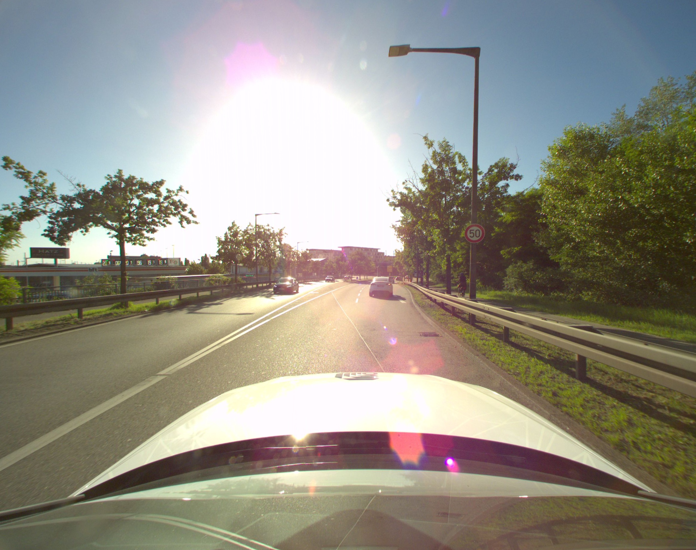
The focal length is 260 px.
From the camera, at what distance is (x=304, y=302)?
53.4ft

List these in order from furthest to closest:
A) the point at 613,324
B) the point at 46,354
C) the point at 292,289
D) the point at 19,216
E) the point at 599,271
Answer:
the point at 292,289 → the point at 599,271 → the point at 19,216 → the point at 613,324 → the point at 46,354

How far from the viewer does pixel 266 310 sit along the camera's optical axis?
12.0 meters

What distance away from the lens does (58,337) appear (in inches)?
266

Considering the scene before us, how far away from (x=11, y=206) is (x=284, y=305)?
10.3 m

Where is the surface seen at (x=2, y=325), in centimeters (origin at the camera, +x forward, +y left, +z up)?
(833, 1122, -163)

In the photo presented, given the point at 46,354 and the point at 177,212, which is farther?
the point at 177,212

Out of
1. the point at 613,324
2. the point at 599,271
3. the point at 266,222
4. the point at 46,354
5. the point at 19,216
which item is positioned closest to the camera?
the point at 46,354

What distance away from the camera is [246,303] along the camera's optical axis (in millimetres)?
15454

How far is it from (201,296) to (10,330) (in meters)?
12.1

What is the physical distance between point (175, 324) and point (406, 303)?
457 inches

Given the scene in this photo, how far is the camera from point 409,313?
11239mm

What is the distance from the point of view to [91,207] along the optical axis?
10.9m

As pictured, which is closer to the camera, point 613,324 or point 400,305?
point 613,324

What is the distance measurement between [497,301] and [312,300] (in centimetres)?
1139

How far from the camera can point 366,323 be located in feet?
28.7

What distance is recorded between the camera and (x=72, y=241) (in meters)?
9.73

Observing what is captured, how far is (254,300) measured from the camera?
674 inches

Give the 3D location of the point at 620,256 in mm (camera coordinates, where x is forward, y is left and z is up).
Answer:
(11059, -11384, 699)

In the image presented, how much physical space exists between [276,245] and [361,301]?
75.1 feet

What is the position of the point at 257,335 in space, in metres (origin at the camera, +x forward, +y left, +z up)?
(7.05, 2.58, -1.64)

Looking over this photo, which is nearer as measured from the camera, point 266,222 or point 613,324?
point 613,324

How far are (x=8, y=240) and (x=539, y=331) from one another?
1655 cm
